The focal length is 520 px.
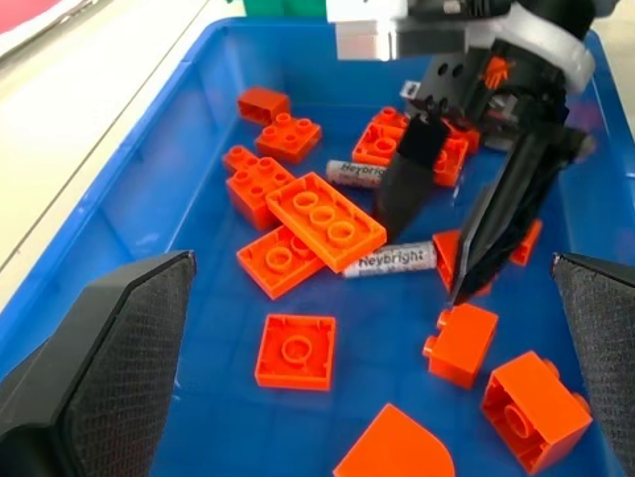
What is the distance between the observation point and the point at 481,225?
0.20 meters

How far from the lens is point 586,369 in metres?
0.09

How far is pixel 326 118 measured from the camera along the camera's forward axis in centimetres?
33.4

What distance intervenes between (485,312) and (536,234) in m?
0.05

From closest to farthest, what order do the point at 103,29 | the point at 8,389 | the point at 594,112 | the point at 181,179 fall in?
the point at 8,389
the point at 594,112
the point at 181,179
the point at 103,29

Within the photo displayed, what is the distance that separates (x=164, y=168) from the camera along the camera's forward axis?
0.26 metres

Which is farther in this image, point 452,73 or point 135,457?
point 452,73

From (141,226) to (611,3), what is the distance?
222 mm

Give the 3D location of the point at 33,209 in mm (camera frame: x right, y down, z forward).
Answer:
(-167, -17, 307)

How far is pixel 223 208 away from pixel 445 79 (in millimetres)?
135

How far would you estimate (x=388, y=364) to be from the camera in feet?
0.70

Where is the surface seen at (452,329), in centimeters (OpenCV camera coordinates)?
(5.4, 3.6, 20.8)

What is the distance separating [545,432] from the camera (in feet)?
0.54

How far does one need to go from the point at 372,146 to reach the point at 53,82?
0.28 meters

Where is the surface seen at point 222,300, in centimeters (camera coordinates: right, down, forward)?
(-4.4, 2.9, 24.4)

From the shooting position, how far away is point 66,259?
0.20 meters

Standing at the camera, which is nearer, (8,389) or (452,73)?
(8,389)

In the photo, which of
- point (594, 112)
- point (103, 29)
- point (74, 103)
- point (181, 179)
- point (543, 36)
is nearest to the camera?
point (543, 36)

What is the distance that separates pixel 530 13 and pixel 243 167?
6.42 inches

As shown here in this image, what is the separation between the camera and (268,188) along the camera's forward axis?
271mm

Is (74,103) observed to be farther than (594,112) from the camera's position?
Yes

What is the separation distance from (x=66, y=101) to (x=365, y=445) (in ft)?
1.17

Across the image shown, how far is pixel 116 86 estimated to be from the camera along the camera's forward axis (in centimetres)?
40.3
